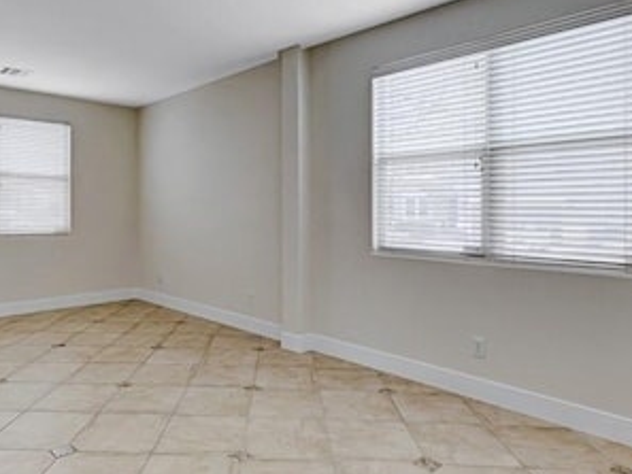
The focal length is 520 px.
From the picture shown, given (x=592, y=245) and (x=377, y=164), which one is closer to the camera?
(x=592, y=245)

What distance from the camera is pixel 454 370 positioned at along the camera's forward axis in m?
3.56

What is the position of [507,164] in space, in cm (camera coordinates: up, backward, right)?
(45, -323, 111)

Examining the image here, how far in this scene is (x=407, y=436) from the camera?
2.89 meters

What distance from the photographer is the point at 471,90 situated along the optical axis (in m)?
3.38

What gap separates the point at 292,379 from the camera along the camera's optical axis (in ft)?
12.2

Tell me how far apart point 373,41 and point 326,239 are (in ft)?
5.17

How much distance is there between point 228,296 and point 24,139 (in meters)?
2.95

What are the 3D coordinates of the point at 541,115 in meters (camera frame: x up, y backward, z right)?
(0.70, -3.08, 1.25)

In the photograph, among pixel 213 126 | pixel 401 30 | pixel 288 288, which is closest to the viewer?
pixel 401 30

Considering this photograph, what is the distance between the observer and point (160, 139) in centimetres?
610

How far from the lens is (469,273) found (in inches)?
136

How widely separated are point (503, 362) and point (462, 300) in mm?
423

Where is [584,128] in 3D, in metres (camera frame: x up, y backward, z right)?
(0.59, -2.92, 1.40)

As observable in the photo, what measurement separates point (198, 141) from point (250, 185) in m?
1.01

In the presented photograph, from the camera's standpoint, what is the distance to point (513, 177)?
3.21m

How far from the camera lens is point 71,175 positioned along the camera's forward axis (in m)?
5.85

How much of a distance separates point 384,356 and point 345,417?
2.98 ft

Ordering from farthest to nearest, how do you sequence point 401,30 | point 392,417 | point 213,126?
point 213,126
point 401,30
point 392,417

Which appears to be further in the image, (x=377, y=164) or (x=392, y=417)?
(x=377, y=164)

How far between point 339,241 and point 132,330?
7.66 feet

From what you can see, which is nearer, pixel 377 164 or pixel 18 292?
pixel 377 164

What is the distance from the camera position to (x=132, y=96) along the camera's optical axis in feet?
19.0
